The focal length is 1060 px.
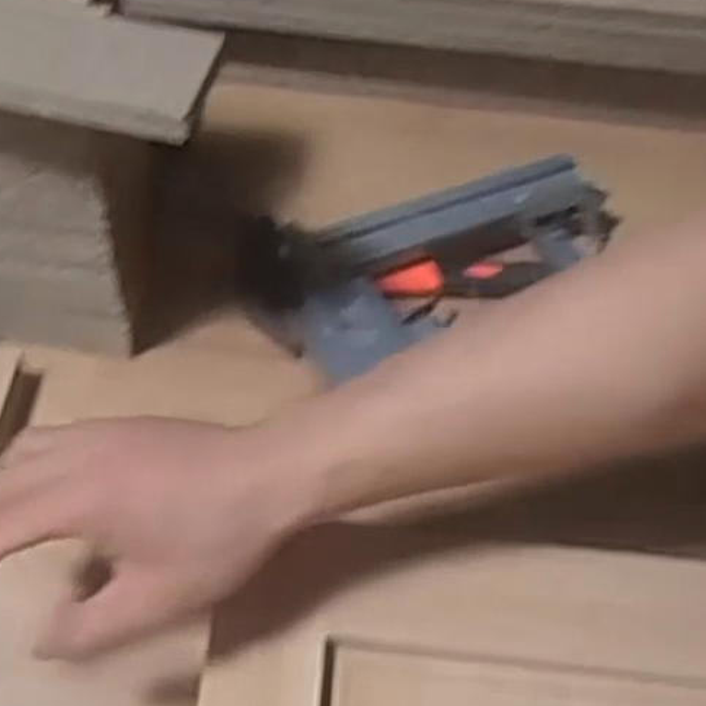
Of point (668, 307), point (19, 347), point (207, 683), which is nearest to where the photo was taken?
point (668, 307)

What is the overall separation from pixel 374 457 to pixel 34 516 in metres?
0.143

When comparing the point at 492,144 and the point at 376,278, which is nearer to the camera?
the point at 376,278

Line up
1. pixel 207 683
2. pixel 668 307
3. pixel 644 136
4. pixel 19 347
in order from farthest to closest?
1. pixel 644 136
2. pixel 19 347
3. pixel 207 683
4. pixel 668 307

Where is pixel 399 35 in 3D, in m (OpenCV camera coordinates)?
(0.032, -0.218, 0.712)

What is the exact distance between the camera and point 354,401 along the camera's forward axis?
443 millimetres

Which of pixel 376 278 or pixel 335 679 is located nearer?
pixel 335 679

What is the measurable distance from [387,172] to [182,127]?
1.295 ft

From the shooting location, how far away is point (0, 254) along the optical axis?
574 millimetres

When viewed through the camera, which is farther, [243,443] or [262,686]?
[262,686]

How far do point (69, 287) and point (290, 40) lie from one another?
258 mm

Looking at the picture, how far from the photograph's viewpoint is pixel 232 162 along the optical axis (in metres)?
0.745

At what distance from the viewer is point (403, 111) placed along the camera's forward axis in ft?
2.568

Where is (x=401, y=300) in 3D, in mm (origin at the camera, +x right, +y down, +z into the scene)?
(30, -35, 683)

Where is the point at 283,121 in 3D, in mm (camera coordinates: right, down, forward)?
(-53, -177, 791)

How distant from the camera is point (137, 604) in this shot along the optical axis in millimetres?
440

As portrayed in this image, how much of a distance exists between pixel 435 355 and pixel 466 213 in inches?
10.19

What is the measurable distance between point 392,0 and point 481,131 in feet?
0.465

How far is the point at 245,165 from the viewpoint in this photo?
2.448 ft

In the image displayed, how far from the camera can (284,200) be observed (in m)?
0.750

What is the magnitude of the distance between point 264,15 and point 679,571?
0.433 metres

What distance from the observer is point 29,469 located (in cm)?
45.2

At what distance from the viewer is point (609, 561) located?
53.8 cm
